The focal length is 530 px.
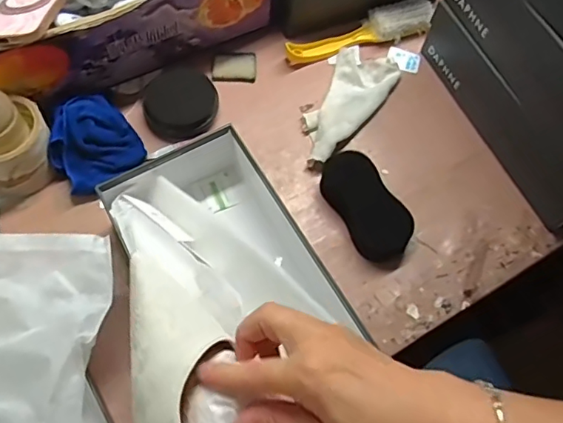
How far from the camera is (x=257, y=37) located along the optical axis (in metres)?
0.721

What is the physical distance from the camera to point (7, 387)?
47.8 cm

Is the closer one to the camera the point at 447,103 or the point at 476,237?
the point at 476,237

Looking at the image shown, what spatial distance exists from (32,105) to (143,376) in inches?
14.14

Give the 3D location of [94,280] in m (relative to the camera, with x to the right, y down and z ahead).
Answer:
(-0.173, 0.062, 0.493)

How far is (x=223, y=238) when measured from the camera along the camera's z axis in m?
0.528

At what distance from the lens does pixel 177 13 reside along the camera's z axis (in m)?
0.605

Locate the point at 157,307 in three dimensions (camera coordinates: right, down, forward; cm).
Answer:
(-8.3, 6.2, 35.9)

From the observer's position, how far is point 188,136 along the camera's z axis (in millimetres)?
650

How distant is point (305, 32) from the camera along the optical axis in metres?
0.804

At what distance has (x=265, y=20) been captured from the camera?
2.332 ft

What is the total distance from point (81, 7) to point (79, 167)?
0.194 m

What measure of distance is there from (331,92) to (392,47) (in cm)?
13.0

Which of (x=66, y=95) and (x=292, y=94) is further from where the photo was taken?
(x=292, y=94)

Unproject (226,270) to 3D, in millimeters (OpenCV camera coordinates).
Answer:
(-54, 55, 523)

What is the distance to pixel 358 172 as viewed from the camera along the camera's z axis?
620 millimetres

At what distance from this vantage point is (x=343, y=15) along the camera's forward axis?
0.763 m

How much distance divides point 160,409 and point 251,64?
0.480 m

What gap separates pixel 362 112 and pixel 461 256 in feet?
0.681

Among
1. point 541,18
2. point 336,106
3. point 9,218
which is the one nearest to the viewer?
point 541,18

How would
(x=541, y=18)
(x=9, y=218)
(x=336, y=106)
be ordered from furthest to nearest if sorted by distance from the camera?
(x=336, y=106), (x=9, y=218), (x=541, y=18)

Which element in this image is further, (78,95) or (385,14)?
(385,14)

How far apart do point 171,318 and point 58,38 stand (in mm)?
366
